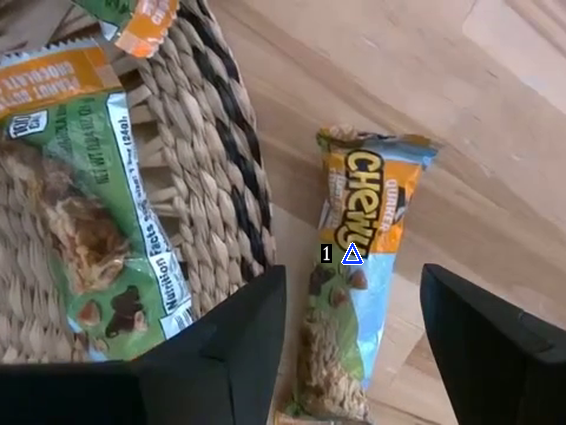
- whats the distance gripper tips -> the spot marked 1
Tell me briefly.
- Close to 2.6cm.
